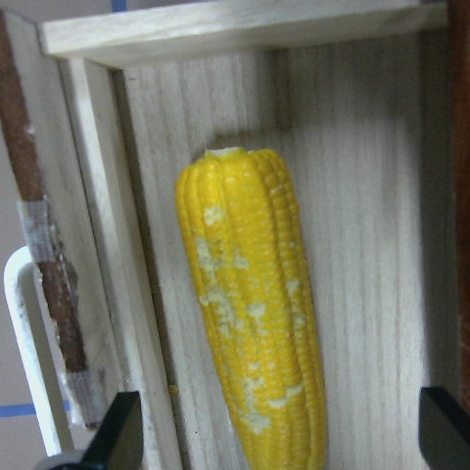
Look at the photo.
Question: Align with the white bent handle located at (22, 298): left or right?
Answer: It's left for the white bent handle located at (22, 298).

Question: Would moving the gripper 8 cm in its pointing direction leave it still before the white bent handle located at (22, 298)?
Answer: No.

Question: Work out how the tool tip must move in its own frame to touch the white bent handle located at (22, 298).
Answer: The fingertips will meet the white bent handle located at (22, 298) after a gripper-frame move of 10.6 cm to the left, 2.8 cm up and 3.5 cm forward.

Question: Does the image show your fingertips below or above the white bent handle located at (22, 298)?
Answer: In the image, the fingertips are below the white bent handle located at (22, 298).

